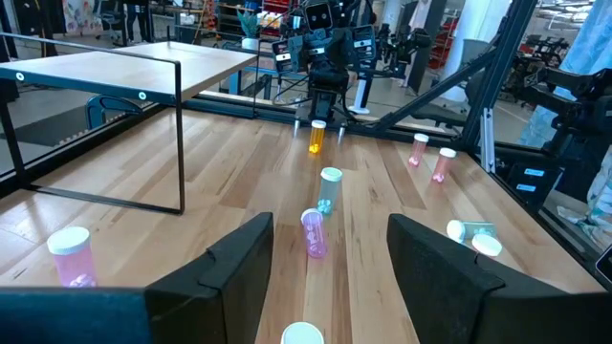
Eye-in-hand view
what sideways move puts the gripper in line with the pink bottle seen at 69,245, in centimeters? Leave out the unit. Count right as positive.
-18.8
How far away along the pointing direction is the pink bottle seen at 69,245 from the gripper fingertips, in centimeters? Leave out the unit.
10.0
